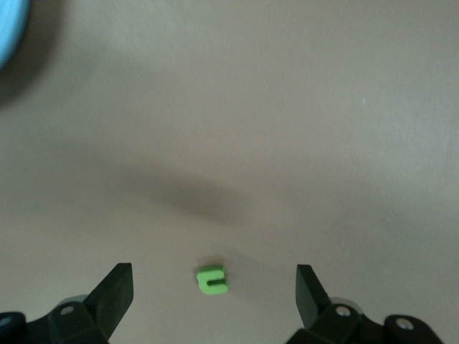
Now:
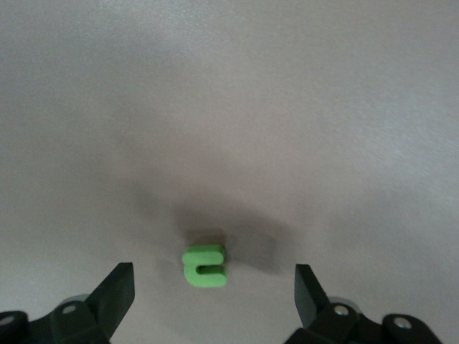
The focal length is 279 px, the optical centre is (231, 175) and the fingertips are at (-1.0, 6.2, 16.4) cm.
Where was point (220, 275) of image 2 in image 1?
[224, 285]
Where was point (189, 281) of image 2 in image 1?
[202, 290]
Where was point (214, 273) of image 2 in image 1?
[219, 284]
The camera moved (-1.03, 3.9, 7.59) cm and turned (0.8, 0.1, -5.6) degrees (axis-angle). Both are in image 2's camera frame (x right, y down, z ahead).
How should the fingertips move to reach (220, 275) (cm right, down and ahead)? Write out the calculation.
In image 1: (224, 285)
Lens distortion: small, but the point shifts too little to triangulate reliably
Depth by eye: about 16.2 cm
Right of the camera = (x - centre x) * depth / focal length = (220 - 231) * 16.2 / 279 = -0.6 cm
Down from the camera = (y - centre y) * depth / focal length = (275 - 175) * 16.2 / 279 = 5.8 cm
Offset = (right, down, depth) - fingertips = (-0.6, 5.8, 16.2) - (-1.0, 6.2, 16.4) = (0.4, -0.4, -0.2) cm
Between the fingers? yes
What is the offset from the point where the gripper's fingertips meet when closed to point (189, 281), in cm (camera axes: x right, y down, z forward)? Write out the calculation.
In image 1: (202, 290)
Lens distortion: small, but the point shifts too little to triangulate reliably
Depth by eye: about 16.4 cm
Right of the camera = (x - centre x) * depth / focal length = (189 - 231) * 16.4 / 279 = -2.5 cm
Down from the camera = (y - centre y) * depth / focal length = (281 - 175) * 16.4 / 279 = 6.2 cm
Offset = (right, down, depth) - fingertips = (-2.5, 6.2, 16.4) - (-1.0, 6.2, 16.4) = (-1.5, 0.0, 0.0) cm
Between the fingers? yes
